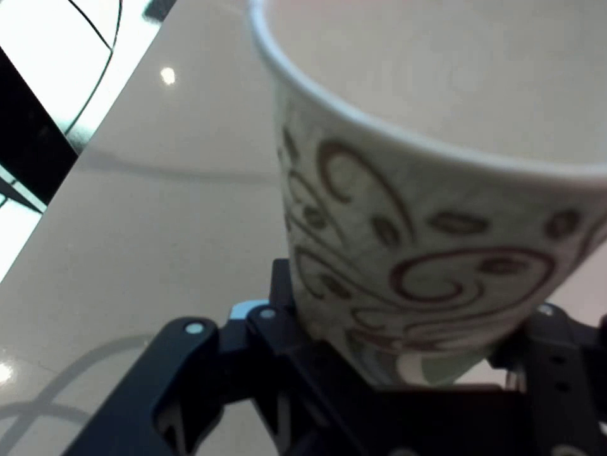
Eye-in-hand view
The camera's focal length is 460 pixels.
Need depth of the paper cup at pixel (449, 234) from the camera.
Somewhere near 7 centimetres.
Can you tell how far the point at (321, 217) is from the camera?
Close to 8 centimetres.
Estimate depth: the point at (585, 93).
I'd estimate 11 centimetres.
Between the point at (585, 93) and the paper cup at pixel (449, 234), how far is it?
It's about 7 centimetres.
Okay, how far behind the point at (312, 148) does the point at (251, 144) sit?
The gap is 18 centimetres.
